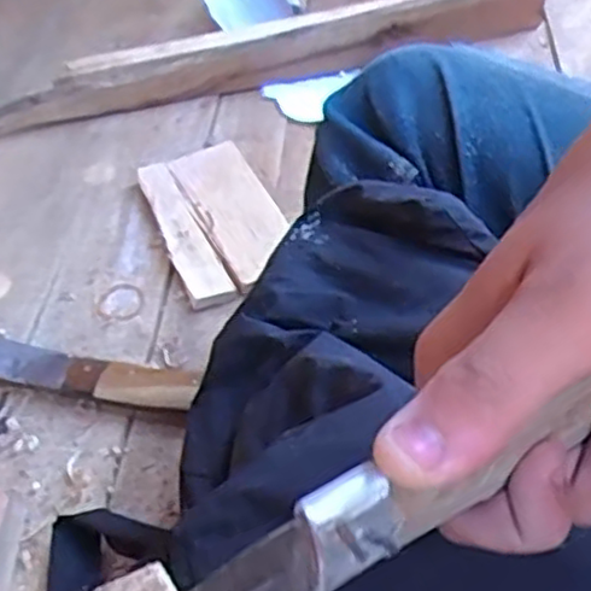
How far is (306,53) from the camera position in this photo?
0.832 metres

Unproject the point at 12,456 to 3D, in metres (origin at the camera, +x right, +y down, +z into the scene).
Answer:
(-0.182, 0.104, 0.519)

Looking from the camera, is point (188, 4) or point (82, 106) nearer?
point (82, 106)

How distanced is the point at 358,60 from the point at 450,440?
0.742 meters

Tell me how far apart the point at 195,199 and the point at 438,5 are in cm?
35.2

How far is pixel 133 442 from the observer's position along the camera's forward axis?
20.73 inches

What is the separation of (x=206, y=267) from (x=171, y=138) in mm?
211

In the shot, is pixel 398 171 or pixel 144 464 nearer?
pixel 398 171

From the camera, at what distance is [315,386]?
294 mm

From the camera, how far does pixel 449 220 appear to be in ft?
1.173

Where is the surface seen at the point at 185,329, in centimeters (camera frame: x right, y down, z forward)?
(-8.2, 2.6, 60.0)

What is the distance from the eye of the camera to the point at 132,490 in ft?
1.646

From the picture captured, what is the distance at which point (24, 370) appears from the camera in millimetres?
551

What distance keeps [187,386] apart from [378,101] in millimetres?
217

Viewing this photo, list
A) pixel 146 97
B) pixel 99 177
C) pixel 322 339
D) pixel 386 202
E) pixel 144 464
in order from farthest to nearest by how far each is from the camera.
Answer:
pixel 146 97
pixel 99 177
pixel 144 464
pixel 386 202
pixel 322 339

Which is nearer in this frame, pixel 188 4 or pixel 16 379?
pixel 16 379

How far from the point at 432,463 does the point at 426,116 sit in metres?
0.294

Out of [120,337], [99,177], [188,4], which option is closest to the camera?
[120,337]

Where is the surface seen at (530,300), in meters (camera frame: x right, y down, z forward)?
(0.048, 0.001, 0.167)

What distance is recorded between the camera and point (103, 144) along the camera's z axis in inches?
30.99

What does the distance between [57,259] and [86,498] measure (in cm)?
23.9

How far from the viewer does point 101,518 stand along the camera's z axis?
0.458m

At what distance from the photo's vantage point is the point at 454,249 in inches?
13.97
